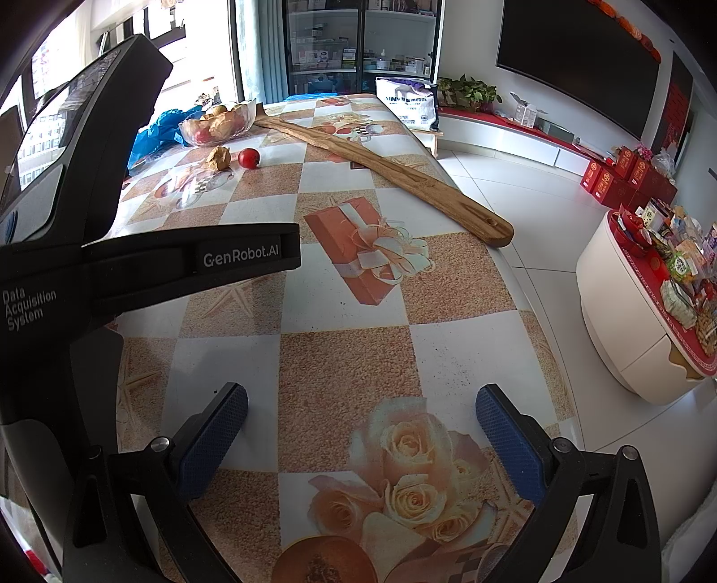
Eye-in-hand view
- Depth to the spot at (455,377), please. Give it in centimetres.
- 11.8 centimetres.
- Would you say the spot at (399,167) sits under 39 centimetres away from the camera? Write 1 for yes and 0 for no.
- 1
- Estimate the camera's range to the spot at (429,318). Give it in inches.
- 5.4 inches.
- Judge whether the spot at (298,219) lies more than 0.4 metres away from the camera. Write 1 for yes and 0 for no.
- 0
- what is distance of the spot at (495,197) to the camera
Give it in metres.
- 1.270 metres.
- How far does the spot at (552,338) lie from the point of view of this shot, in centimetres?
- 76.2 centimetres.
